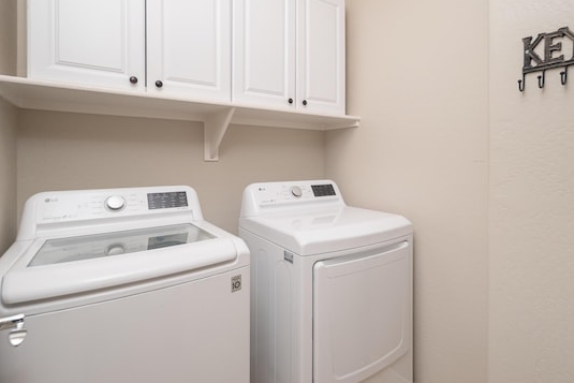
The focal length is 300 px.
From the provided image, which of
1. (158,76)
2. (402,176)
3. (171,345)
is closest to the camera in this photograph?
(171,345)

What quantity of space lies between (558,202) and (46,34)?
2045 mm

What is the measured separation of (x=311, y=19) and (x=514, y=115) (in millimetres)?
1267

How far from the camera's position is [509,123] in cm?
116

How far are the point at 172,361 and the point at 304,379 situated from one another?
55 centimetres

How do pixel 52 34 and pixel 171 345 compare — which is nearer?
pixel 171 345

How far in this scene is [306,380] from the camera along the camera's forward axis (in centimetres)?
121

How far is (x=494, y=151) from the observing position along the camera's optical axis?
121 centimetres

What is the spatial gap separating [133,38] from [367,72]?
52.3 inches

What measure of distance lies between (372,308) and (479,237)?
1.96 feet

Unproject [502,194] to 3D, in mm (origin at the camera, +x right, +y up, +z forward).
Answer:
(899, -14, 1184)

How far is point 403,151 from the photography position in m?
1.68

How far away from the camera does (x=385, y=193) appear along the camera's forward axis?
1.80 m

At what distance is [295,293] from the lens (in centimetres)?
122

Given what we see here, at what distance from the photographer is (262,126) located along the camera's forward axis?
2.05 meters

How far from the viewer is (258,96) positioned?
1.65 meters

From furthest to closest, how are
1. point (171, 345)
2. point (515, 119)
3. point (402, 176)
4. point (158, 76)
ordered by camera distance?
point (402, 176)
point (158, 76)
point (515, 119)
point (171, 345)

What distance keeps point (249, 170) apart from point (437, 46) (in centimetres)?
131

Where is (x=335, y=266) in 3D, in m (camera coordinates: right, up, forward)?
(0.21, -0.31, 1.23)

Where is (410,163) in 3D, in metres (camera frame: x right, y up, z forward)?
(0.70, 0.16, 1.64)

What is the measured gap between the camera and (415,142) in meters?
1.61

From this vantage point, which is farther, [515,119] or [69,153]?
[69,153]

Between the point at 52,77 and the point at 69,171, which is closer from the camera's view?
the point at 52,77
